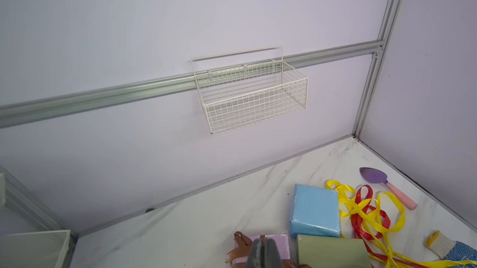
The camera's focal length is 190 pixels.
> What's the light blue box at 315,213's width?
Approx. 13.1 centimetres.
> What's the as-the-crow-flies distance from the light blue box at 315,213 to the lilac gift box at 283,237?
Approx. 11.4 centimetres.
